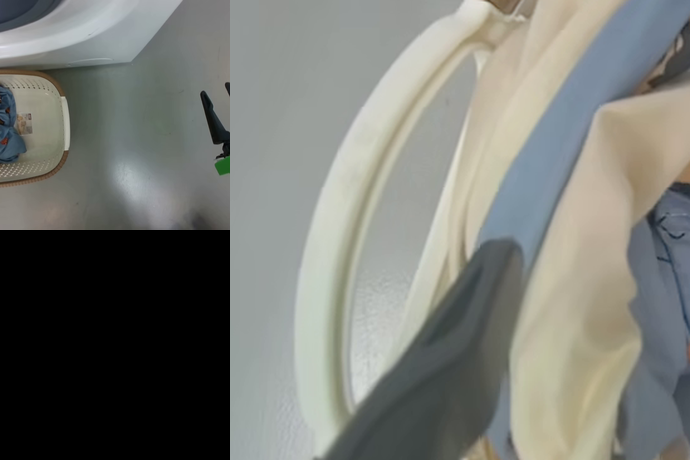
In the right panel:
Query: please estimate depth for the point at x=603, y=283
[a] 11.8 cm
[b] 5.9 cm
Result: a
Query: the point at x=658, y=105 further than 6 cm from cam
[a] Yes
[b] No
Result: a
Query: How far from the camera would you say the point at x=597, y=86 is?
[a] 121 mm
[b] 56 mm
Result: a
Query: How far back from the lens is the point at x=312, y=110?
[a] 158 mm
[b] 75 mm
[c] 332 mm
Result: c
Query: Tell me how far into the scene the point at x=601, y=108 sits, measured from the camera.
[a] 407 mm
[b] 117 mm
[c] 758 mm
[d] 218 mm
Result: b
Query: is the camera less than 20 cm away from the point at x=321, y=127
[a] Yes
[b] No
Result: b
